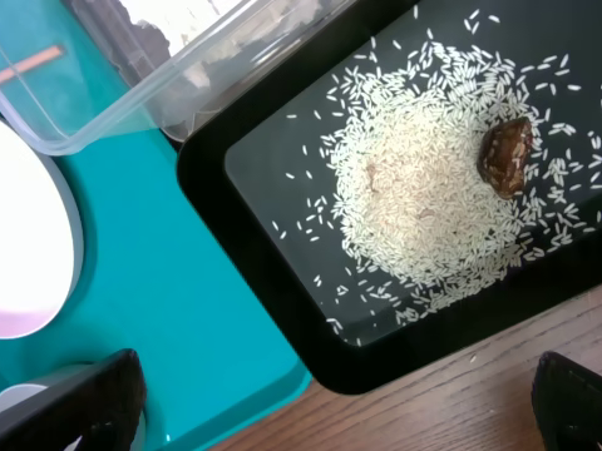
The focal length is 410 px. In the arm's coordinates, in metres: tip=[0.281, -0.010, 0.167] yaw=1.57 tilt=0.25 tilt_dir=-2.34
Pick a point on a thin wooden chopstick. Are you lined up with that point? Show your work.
Thin wooden chopstick: pixel (52, 51)
Spot straight below the gripper: (385, 212)
Gap right in the image ≈ -0.179 m
Gap up in the image ≈ 0.092 m
Image right, in the arm's axes = (cos(yaw), sin(yaw)) = (cos(1.57), sin(1.57)) = (0.001, 1.000)
Image up, in the arm's axes = (-sin(yaw), cos(yaw)) = (-1.000, 0.001)
Move = gap right × image right + gap up × image up = -0.179 × (0.001, 1.000) + 0.092 × (-1.000, 0.001) = (-0.092, -0.179) m
Target = tip + move = (0.281, -0.010) + (-0.092, -0.179) = (0.189, -0.189) m
Distance to move = √((-0.092)² + (-0.179)²) = 0.201 m
Lined up (within 0.02 m)? 0.201 ≥ 0.02, so no
